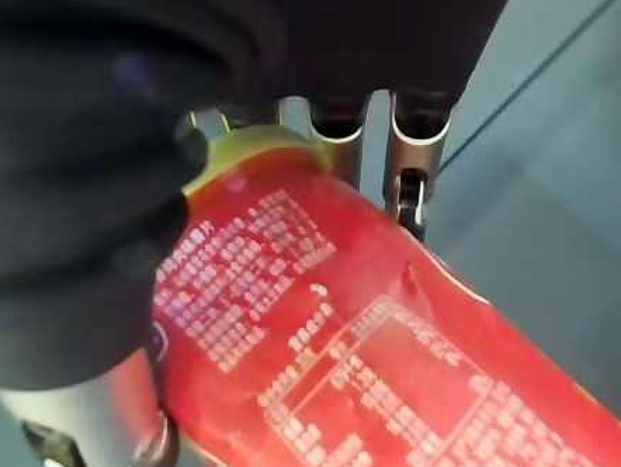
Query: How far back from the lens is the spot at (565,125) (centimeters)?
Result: Close to 26.8 centimeters.
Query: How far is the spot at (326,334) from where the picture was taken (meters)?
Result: Approximately 0.091 meters.
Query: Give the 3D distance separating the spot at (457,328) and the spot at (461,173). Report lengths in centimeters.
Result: Roughly 20.7 centimeters.
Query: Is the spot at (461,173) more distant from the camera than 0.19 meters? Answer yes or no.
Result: yes
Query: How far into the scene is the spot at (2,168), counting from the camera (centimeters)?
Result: Looks like 4.6 centimeters.
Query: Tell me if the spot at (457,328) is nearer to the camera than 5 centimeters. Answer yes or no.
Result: no
